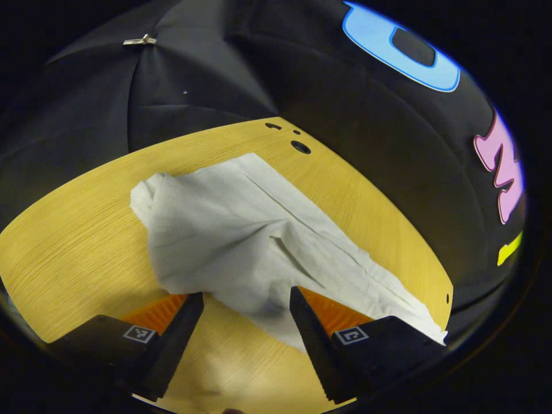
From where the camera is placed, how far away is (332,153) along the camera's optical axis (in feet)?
1.593

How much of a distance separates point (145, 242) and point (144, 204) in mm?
45

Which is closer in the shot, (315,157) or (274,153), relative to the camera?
(274,153)

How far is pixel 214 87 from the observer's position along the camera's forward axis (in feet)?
1.269

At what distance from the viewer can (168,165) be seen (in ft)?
0.646

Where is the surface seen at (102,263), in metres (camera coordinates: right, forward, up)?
(-0.145, 0.097, -0.056)

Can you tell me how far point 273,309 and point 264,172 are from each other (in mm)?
206

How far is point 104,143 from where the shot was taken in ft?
1.061

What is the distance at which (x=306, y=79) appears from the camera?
0.357 m

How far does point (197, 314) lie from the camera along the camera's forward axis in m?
0.109

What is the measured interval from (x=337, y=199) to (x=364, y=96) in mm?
289

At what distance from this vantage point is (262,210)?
0.217 metres

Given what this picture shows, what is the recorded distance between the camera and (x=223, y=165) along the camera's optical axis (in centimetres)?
23.8

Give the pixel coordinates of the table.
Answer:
[70, 253]

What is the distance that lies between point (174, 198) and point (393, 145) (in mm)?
483

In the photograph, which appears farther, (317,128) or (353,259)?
(317,128)

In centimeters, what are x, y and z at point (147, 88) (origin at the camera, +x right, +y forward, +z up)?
(-31.4, 29.3, 36.1)

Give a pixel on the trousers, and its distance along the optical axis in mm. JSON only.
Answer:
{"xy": [260, 241], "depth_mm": 179}

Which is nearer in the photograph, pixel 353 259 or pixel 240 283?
pixel 240 283
